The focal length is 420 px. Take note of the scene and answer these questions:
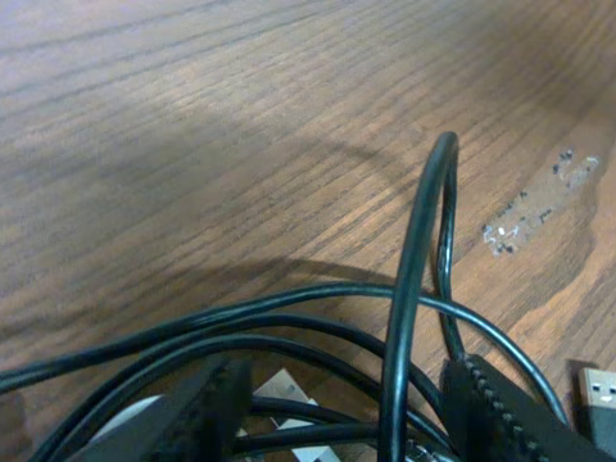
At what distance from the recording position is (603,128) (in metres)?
0.201

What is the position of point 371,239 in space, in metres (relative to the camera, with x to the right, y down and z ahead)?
(0.025, 0.003, 0.160)

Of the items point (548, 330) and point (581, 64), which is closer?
point (548, 330)

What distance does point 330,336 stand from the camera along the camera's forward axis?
0.461 ft

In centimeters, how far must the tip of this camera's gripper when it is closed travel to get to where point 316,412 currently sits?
3.7

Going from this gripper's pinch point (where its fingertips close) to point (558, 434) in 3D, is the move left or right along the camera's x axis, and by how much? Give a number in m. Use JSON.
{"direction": "right", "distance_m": 0.030}

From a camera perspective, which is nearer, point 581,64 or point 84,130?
point 84,130

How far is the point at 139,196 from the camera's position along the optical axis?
0.161 metres

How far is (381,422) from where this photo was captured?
0.236ft

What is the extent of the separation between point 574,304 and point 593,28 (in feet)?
0.641

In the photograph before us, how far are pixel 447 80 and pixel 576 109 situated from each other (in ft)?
0.235

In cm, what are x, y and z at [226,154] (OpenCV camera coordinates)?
(-3.3, -3.1, 17.3)

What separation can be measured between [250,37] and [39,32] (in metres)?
0.093

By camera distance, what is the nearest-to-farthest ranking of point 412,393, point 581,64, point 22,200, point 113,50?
1. point 412,393
2. point 22,200
3. point 113,50
4. point 581,64

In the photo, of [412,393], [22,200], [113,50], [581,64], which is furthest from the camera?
[581,64]

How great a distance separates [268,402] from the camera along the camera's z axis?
0.412 ft

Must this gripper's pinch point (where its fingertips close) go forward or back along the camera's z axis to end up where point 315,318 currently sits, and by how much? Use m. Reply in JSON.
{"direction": "forward", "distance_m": 0.045}

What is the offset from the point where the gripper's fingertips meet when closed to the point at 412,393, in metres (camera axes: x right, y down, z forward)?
(0.026, 0.019, 0.038)

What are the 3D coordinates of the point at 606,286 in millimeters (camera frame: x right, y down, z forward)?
(121, 23, 157)

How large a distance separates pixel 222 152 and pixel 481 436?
138 millimetres

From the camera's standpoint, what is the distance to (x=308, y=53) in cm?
20.8

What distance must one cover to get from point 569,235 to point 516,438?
0.437 feet

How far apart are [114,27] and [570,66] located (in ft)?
0.790

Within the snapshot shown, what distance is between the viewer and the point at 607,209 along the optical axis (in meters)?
0.176

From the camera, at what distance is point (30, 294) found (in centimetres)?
14.1

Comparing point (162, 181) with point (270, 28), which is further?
point (270, 28)

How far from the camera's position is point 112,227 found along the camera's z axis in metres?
0.154
